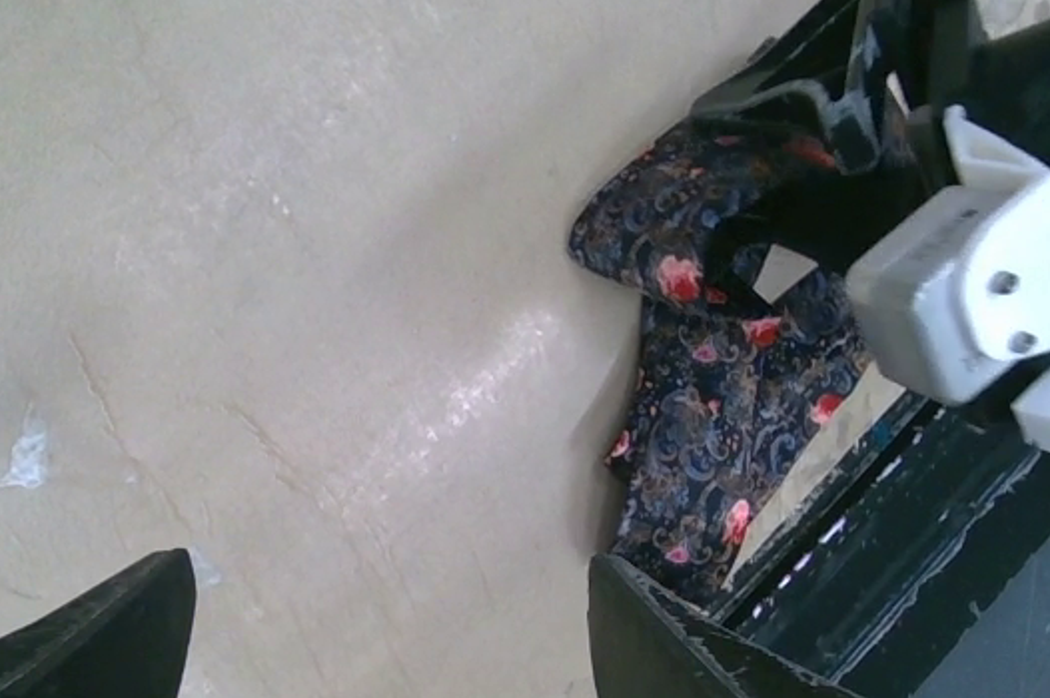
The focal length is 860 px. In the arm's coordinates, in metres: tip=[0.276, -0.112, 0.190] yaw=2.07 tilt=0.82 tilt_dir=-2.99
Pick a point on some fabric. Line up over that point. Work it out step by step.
Fabric: pixel (751, 367)
Spot straight below the gripper: (241, 453)
Error right in the picture ≈ 0.216 m
Error up in the picture ≈ 0.033 m
Picture right, in the arm's axes = (cos(yaw), sin(yaw)) = (cos(2.07), sin(2.07)) = (-0.479, 0.878)
Picture up, in the arm's axes = (-sin(yaw), cos(yaw)) = (-0.878, -0.479)
Move = error right · picture right + error up · picture up = 0.216 · (-0.479, 0.878) + 0.033 · (-0.878, -0.479) = (-0.132, 0.174) m
New position = tip + move = (0.276, -0.112) + (-0.132, 0.174) = (0.144, 0.062) m
Length of the move = √((-0.132)² + 0.174²) = 0.218 m
Lined up before the move (within 0.02 m)? 0.218 ≥ 0.02, so no
